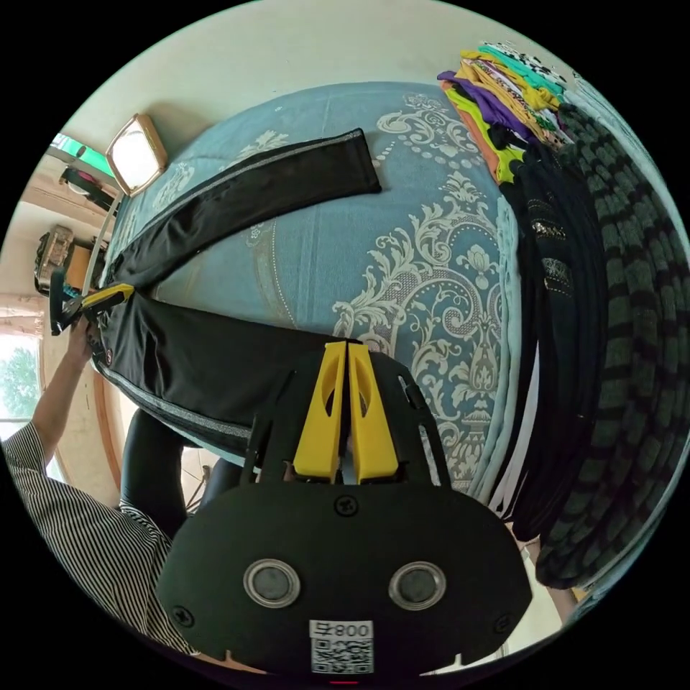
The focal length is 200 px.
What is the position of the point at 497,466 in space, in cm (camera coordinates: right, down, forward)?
(21.0, 16.0, 20.4)

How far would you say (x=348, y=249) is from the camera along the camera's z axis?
306 millimetres

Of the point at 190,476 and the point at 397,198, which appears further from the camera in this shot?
the point at 190,476

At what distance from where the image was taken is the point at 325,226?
1.037 ft

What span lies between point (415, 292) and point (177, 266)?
1.895 feet

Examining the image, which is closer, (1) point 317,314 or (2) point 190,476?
(1) point 317,314

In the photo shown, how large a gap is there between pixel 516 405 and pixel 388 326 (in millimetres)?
210

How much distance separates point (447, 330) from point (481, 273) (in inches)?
4.51

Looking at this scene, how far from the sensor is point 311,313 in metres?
0.315

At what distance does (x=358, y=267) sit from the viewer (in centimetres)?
30.2

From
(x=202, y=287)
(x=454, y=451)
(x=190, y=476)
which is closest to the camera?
(x=454, y=451)

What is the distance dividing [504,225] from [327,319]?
33.2 centimetres

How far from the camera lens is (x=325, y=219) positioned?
1.038 ft

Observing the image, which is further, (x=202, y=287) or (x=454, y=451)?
(x=202, y=287)

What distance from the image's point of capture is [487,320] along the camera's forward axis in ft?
0.856

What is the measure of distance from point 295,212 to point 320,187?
0.230 ft

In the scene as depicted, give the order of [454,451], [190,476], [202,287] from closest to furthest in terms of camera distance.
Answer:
[454,451]
[202,287]
[190,476]

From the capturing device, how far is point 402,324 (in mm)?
286

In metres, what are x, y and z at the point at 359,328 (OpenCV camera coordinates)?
(0.020, -0.034, 0.299)

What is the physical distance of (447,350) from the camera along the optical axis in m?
0.272

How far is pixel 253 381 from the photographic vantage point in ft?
1.047

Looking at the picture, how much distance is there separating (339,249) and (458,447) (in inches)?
14.45

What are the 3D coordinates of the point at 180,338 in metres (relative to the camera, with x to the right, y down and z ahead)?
(-0.373, -0.029, 0.362)
